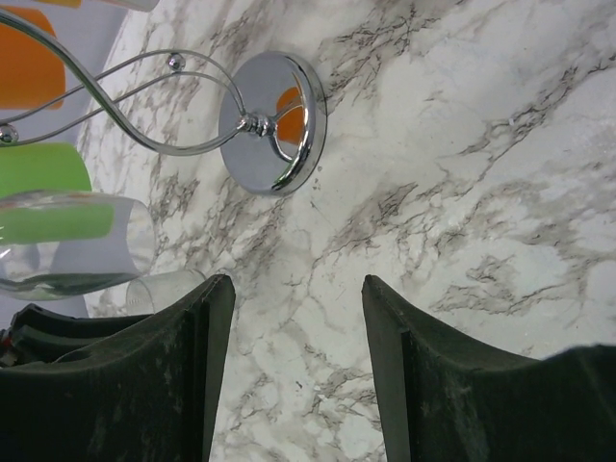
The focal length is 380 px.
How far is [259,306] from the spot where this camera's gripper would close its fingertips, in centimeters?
30.5

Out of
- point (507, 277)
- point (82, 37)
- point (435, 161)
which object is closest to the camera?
point (507, 277)

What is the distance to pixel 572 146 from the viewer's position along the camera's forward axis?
23.1 cm

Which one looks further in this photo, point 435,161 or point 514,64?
point 435,161

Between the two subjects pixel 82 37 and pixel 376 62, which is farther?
pixel 82 37

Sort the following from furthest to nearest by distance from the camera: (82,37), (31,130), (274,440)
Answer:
(31,130) > (82,37) > (274,440)

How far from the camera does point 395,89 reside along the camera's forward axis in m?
0.31

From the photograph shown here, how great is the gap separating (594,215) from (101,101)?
1.128 feet

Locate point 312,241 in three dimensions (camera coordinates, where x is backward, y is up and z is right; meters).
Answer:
(-0.379, -0.007, 0.001)

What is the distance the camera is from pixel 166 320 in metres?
0.10

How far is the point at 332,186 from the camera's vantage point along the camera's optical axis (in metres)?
0.36

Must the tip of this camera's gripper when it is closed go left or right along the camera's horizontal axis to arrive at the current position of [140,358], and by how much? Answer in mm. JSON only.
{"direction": "left", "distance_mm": 27}

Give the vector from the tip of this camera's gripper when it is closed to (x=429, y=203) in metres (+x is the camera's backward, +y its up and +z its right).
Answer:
(-0.146, 0.043, 0.099)

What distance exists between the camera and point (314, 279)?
15.07 inches

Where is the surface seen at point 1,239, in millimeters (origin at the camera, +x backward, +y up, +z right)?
(-231, -3, -192)

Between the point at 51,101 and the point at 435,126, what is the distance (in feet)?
1.04

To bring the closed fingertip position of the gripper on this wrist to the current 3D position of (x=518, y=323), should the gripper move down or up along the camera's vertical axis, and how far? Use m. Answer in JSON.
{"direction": "down", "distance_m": 0.043}

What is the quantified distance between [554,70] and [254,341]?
0.39 meters

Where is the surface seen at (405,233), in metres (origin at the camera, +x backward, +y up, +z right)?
(-0.311, 0.000, 0.078)

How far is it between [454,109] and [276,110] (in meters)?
0.17

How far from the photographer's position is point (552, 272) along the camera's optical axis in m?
0.24

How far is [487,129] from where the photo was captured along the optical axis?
0.862 feet

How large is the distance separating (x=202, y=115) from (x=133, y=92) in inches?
6.90

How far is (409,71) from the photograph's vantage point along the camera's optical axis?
29.7 centimetres

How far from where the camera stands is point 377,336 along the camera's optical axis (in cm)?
11.5

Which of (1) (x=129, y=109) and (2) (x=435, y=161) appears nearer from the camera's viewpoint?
(2) (x=435, y=161)

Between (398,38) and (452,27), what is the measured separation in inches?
1.73
